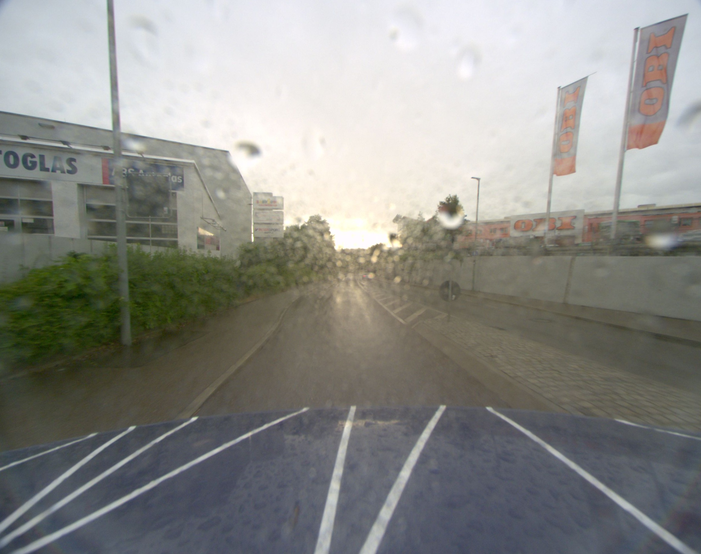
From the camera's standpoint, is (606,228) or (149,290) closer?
(149,290)

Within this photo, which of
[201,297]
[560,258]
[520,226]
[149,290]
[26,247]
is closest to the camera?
[26,247]

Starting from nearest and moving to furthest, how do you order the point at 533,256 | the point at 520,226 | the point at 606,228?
1. the point at 606,228
2. the point at 533,256
3. the point at 520,226

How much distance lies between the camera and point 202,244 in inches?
525

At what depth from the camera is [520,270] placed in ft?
48.6

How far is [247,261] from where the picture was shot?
21598 mm

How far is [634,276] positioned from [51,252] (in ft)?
52.9

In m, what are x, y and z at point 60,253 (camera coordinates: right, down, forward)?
(-5.50, -0.46, 5.10)

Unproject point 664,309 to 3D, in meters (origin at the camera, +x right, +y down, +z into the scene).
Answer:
(10.00, 1.04, 8.28)

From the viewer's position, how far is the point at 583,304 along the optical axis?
1095 cm

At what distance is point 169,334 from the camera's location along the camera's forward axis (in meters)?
6.71

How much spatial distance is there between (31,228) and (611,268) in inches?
863

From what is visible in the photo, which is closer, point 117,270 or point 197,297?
point 117,270

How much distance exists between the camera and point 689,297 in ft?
25.4

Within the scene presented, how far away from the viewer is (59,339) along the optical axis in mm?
4135

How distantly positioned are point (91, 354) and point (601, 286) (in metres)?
15.5

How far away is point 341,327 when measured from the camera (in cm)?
854

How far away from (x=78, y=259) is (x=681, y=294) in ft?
52.2

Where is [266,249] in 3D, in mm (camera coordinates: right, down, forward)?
(-7073, -2340, 22370)

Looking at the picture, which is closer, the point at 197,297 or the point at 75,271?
the point at 75,271

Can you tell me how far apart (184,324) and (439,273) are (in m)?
22.8

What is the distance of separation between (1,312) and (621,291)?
51.5ft

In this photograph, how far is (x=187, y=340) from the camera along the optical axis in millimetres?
6269
